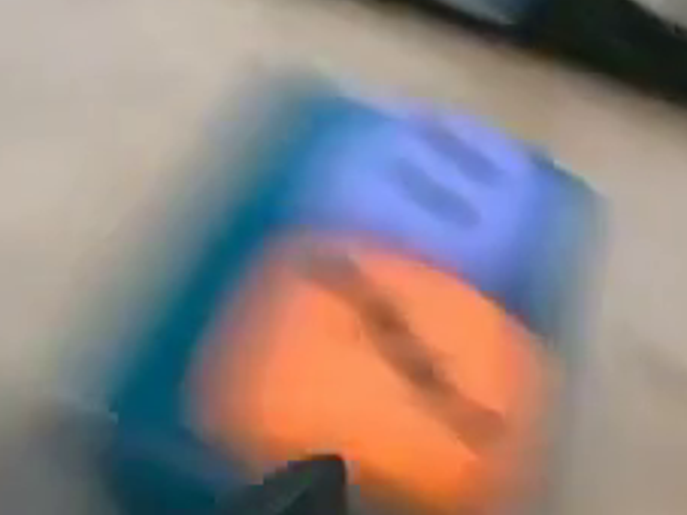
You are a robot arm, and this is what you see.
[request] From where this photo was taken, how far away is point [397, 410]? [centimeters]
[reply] 26.6
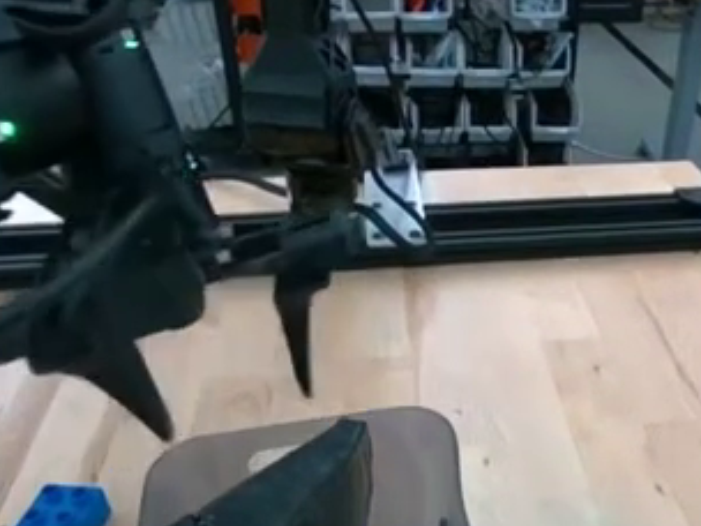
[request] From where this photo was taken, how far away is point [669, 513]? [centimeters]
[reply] 38.2
